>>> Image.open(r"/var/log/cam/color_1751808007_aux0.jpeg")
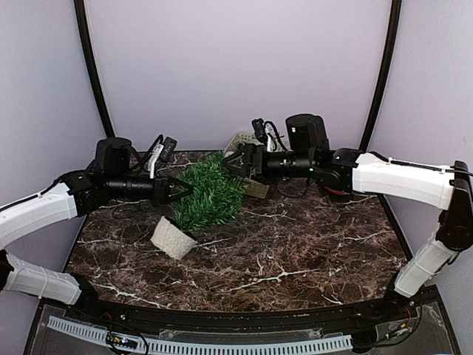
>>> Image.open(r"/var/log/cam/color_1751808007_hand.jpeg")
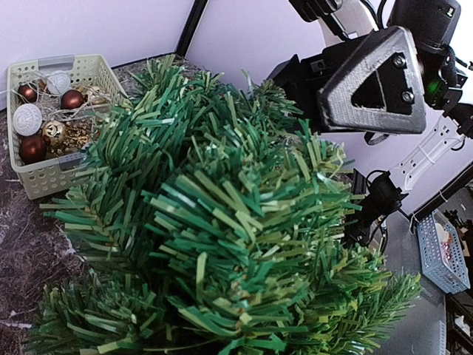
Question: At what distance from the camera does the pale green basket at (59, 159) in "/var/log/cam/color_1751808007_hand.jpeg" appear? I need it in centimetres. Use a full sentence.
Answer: The camera is separated from the pale green basket at (59, 159) in "/var/log/cam/color_1751808007_hand.jpeg" by 27.0 cm.

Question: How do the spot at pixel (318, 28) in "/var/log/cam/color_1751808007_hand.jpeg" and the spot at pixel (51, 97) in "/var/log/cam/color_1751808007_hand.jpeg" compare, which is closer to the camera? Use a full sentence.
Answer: Of the spot at pixel (318, 28) in "/var/log/cam/color_1751808007_hand.jpeg" and the spot at pixel (51, 97) in "/var/log/cam/color_1751808007_hand.jpeg", the shallower in depth is the spot at pixel (51, 97) in "/var/log/cam/color_1751808007_hand.jpeg".

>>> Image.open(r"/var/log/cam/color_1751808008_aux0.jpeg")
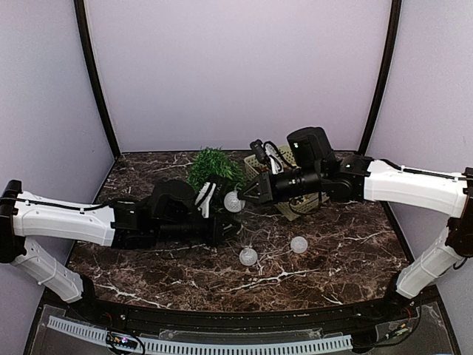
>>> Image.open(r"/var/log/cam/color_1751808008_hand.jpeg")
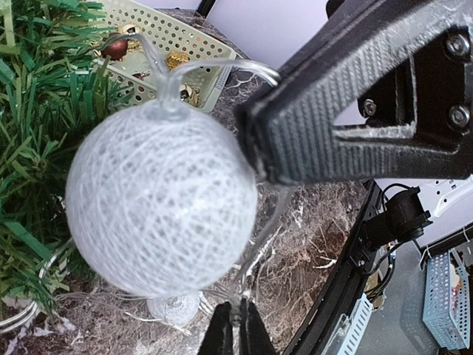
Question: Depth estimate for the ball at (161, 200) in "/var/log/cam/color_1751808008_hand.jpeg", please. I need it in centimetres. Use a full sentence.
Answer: The camera sees the ball at (161, 200) in "/var/log/cam/color_1751808008_hand.jpeg" at a depth of 4.7 cm.

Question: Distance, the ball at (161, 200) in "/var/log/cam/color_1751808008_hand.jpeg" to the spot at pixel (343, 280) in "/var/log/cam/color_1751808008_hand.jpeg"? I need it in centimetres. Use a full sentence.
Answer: Between the ball at (161, 200) in "/var/log/cam/color_1751808008_hand.jpeg" and the spot at pixel (343, 280) in "/var/log/cam/color_1751808008_hand.jpeg", the distance is 42.3 cm.

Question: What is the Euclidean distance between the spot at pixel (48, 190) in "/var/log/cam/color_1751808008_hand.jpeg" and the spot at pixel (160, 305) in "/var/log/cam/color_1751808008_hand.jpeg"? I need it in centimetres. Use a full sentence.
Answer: Between the spot at pixel (48, 190) in "/var/log/cam/color_1751808008_hand.jpeg" and the spot at pixel (160, 305) in "/var/log/cam/color_1751808008_hand.jpeg", the distance is 19.0 cm.

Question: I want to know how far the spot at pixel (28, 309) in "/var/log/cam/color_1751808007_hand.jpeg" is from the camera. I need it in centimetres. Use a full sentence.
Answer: Measured from the camera, the spot at pixel (28, 309) in "/var/log/cam/color_1751808007_hand.jpeg" is 21.0 cm away.

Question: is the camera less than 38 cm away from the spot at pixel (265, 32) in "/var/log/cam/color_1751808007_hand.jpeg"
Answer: No

